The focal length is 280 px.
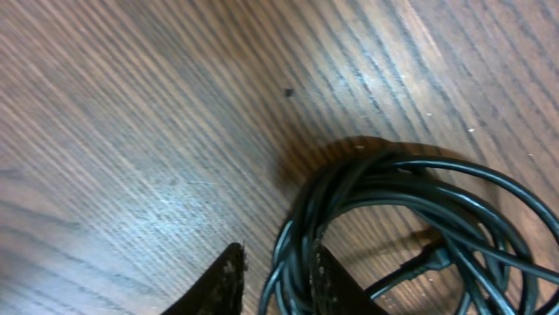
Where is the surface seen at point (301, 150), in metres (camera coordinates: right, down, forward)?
(0.009, -0.003, 0.119)

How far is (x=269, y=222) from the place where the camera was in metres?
0.13

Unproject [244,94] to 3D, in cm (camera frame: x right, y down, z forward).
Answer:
(-1.4, -2.5, 11.2)

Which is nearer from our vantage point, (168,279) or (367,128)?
(367,128)

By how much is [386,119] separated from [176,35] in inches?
3.46

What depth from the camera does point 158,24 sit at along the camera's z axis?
105 millimetres

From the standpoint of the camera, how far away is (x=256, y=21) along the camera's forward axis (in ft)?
0.34

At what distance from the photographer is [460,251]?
0.397 ft

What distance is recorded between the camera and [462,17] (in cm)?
10.4

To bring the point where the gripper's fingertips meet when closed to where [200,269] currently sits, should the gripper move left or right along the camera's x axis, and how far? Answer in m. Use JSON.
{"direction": "left", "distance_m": 0.038}

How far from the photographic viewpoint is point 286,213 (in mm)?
128

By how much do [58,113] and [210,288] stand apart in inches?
4.04

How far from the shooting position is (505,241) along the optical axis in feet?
0.39

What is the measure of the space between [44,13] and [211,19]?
0.204 feet

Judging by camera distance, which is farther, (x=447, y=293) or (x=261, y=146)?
(x=447, y=293)

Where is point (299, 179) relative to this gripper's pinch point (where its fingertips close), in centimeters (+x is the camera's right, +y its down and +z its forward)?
(0.9, -2.4, 2.8)

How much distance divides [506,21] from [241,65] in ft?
0.33

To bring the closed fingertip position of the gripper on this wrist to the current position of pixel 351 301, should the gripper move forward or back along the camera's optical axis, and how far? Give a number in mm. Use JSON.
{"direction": "back", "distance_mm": 36}

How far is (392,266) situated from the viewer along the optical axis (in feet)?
0.45

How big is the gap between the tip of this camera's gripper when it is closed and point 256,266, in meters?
0.05

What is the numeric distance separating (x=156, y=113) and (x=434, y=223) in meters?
0.12

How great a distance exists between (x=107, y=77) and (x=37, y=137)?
4.2 centimetres

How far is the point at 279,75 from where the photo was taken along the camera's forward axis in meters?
0.11

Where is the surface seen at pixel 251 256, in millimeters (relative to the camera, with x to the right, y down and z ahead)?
(-14, 47, 135)
